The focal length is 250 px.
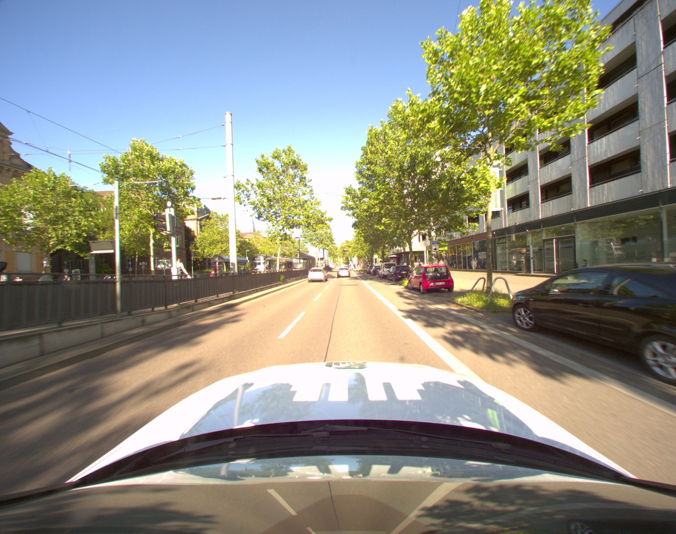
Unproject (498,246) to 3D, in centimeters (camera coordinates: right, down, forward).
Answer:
(1407, -169, 2285)

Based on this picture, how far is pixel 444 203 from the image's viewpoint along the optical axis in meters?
13.8

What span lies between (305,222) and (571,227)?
761 inches

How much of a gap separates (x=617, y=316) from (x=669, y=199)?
12.4m

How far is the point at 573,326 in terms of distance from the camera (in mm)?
4409

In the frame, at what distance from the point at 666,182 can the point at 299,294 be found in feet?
62.5

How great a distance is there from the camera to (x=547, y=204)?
19.7 metres

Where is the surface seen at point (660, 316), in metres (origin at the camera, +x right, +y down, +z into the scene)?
(4.01, 0.64, 3.19)

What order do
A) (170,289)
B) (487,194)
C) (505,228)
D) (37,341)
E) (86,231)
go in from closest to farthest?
1. (37,341)
2. (170,289)
3. (487,194)
4. (505,228)
5. (86,231)

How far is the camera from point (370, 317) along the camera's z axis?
23.6ft

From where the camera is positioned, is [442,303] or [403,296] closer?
[442,303]

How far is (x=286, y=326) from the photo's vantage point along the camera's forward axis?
6.54m

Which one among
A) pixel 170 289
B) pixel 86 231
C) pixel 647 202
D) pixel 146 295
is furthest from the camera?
pixel 86 231

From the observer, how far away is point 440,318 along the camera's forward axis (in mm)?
7031

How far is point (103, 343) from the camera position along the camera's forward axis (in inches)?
190

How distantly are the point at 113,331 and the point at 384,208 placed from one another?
14.1 m

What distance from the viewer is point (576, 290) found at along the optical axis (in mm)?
4695

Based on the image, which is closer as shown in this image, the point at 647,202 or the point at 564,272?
the point at 564,272

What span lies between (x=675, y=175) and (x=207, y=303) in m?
21.6

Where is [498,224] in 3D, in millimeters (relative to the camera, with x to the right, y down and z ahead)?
(16080, -4220, 26127)

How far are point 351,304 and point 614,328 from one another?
23.0ft

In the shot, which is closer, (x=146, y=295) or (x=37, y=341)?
(x=37, y=341)

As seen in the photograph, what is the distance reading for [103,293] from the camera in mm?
5311
